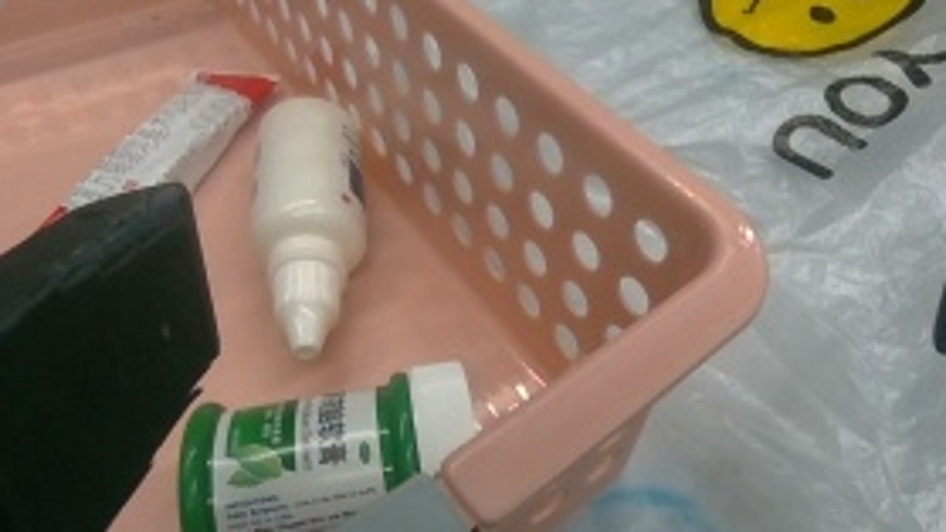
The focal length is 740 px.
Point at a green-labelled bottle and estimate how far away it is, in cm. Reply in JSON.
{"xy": [303, 465], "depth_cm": 13.6}
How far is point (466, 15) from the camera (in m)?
0.161
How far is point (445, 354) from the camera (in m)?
0.197
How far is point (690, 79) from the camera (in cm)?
28.8
